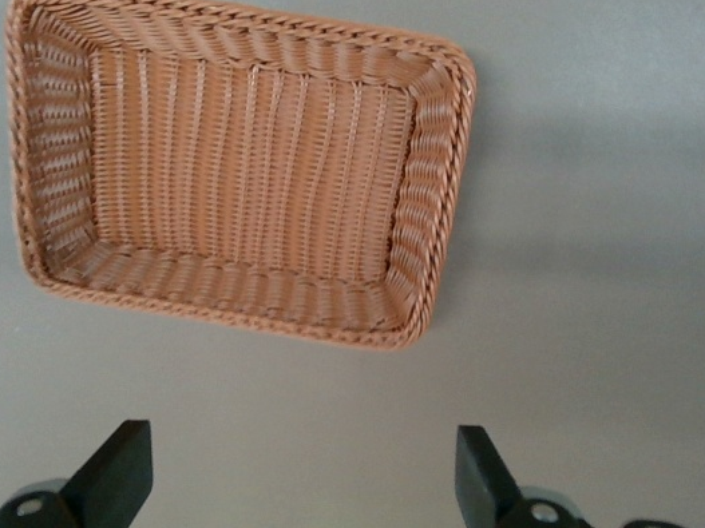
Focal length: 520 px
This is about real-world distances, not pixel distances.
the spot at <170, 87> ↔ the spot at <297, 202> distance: 14.3 centimetres
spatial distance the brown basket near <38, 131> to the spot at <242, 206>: 17.1 centimetres
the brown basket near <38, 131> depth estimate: 39.8 centimetres
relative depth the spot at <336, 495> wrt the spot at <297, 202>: 10.5 centimetres
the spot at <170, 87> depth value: 42.6 centimetres
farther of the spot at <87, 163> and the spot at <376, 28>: the spot at <87, 163>
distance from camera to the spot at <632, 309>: 48.4 centimetres
